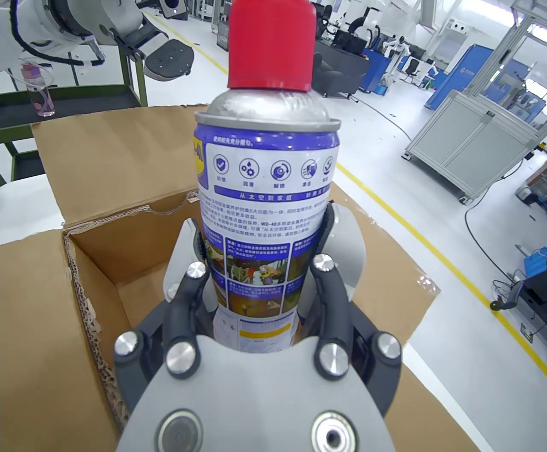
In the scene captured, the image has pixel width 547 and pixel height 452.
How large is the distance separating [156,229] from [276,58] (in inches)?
11.04

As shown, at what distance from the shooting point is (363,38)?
309.3cm

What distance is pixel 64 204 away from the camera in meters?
0.212

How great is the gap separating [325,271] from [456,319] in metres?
1.732

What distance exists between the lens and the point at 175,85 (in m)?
2.199

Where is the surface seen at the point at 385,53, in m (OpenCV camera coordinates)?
(2.481, -3.420, 3.858)

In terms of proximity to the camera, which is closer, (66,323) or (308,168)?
(308,168)

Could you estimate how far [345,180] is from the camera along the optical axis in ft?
6.127

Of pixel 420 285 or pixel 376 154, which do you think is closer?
pixel 420 285

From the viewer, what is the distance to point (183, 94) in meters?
2.113

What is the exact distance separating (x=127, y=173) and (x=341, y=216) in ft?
0.843

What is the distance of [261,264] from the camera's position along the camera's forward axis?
91mm

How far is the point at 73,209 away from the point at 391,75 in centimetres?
592.9

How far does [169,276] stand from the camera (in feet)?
0.308

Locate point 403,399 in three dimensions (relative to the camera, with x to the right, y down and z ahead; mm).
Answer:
(135, 172, 180)

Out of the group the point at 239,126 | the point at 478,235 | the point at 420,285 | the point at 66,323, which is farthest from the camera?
the point at 478,235

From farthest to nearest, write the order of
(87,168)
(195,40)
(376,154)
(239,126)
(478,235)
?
(195,40)
(376,154)
(478,235)
(87,168)
(239,126)

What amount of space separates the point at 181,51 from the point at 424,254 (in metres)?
1.884

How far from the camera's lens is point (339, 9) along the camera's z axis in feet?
10.687

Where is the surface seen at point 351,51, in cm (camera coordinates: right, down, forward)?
(146.6, -283.9, 321.4)

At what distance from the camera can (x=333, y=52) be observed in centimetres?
310.6

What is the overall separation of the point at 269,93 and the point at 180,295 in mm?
80

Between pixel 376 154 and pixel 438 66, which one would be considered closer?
pixel 376 154
